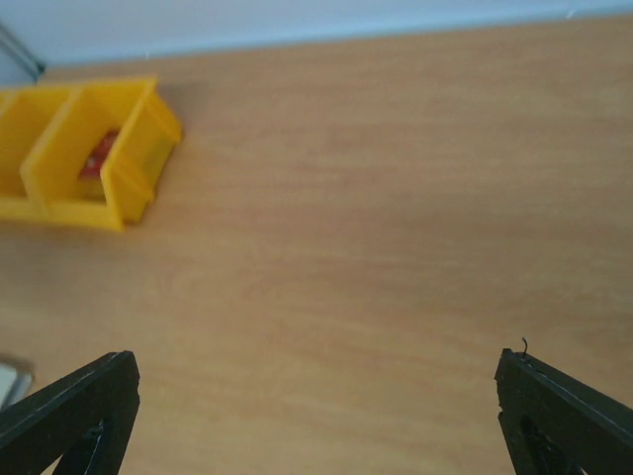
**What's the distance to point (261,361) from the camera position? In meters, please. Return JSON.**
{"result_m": 0.34}

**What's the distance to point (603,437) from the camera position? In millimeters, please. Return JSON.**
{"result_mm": 60}

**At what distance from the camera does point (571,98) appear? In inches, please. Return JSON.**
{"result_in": 15}

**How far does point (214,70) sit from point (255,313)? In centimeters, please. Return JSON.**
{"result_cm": 38}

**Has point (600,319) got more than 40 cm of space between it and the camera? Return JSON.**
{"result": false}

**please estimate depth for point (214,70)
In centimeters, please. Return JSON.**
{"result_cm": 56}

